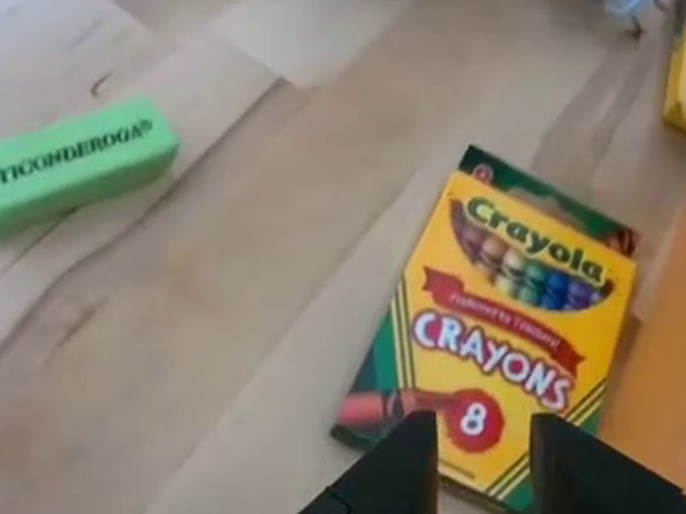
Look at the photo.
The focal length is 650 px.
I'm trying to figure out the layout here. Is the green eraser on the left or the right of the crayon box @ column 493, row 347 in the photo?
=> left
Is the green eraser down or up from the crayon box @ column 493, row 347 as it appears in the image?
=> up
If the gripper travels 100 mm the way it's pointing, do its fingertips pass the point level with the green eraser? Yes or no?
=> yes
